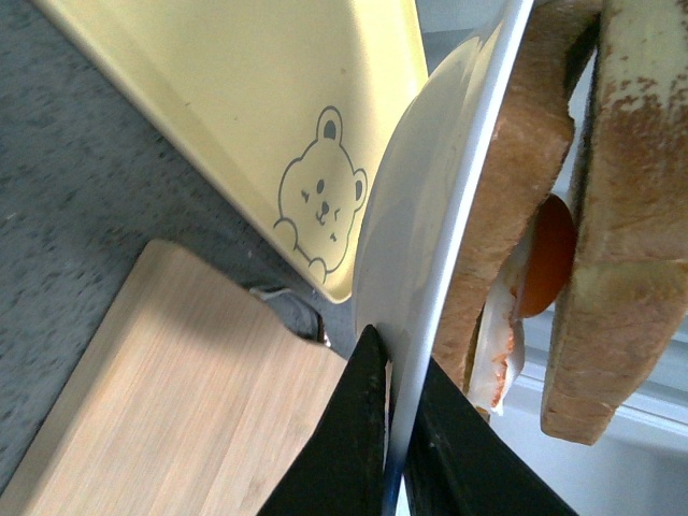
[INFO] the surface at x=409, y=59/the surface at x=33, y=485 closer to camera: The surface at x=33, y=485
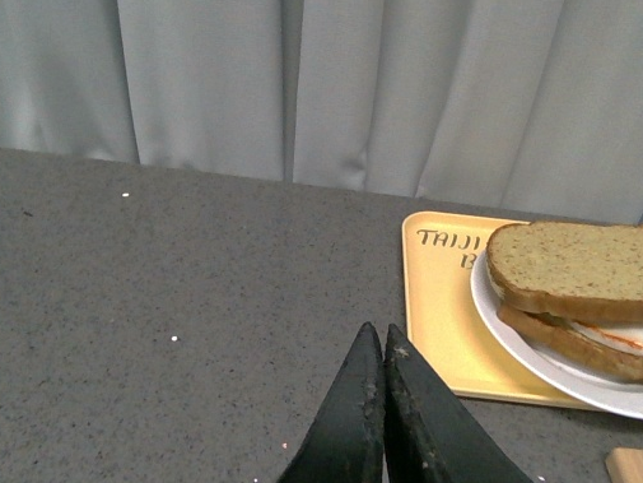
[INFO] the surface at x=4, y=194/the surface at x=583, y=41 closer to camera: The surface at x=583, y=41
